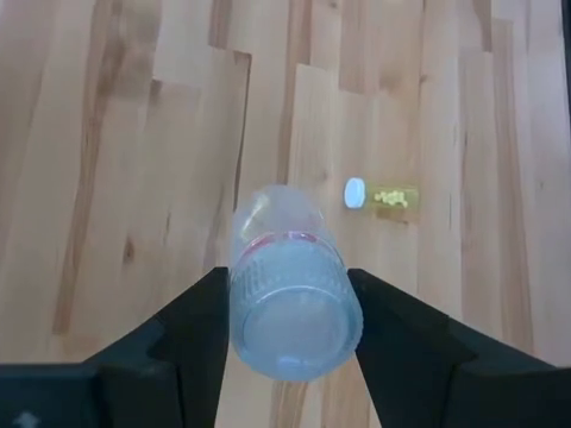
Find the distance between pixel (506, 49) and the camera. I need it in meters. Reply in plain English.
Pixel (506, 49) is at a depth of 0.447 metres.

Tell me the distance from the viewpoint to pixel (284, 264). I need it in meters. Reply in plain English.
The camera is separated from pixel (284, 264) by 0.088 metres.

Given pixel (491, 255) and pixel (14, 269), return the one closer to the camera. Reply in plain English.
Checking pixel (491, 255) against pixel (14, 269), the one with less depth is pixel (14, 269).

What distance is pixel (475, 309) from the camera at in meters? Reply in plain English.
Along the camera's viewing axis, pixel (475, 309) is 0.374 metres out.

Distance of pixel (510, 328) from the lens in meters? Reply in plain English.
The camera is separated from pixel (510, 328) by 0.381 metres.

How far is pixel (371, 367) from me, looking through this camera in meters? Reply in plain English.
The z-distance from the camera to pixel (371, 367) is 0.089 metres.

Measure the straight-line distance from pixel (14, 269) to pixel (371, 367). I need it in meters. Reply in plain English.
The distance separating pixel (14, 269) and pixel (371, 367) is roughly 0.290 metres.

